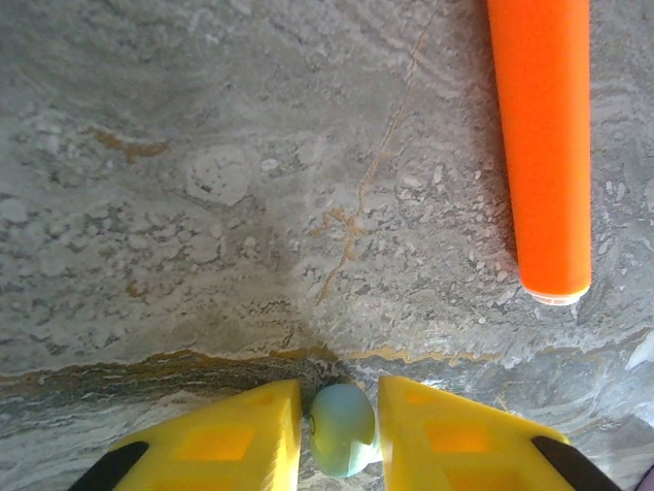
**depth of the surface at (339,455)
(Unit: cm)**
About 8.6 cm

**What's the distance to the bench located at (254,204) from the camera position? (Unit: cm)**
About 7.2 cm

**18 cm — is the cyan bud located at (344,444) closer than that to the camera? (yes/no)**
Yes

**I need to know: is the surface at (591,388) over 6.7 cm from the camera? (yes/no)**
Yes

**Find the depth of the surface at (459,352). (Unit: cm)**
About 11.1 cm

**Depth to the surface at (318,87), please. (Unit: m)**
About 0.068 m

